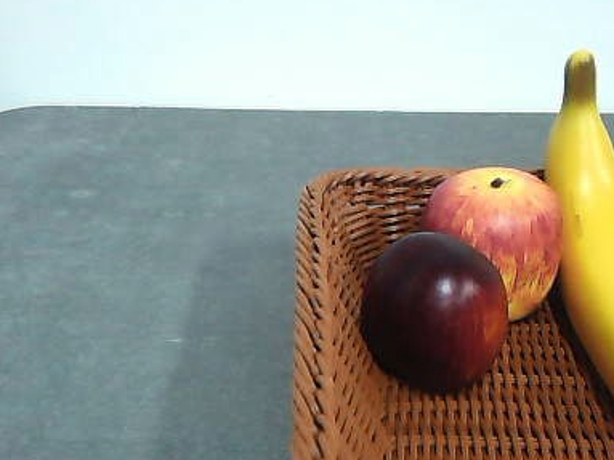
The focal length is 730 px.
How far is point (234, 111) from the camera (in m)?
0.703
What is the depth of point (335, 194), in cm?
39.4
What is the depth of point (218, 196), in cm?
52.8
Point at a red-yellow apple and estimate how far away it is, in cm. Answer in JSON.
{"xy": [496, 207], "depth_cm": 34.0}
